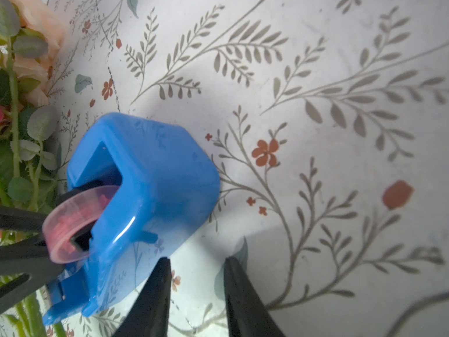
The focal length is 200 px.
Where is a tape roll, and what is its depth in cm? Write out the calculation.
Position in the image: (76, 213)
Endpoints: (55, 262), (88, 189)
Span in the image = √((88 − 55)² + (262 − 189)²) = 80 px
Real span ≈ 3.3 cm
Depth = focal length × real span ÷ span in the image = 200 × 3.3 ÷ 80 = 8.2 cm
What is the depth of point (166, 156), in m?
0.085
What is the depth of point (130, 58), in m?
0.156
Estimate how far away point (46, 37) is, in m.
0.209
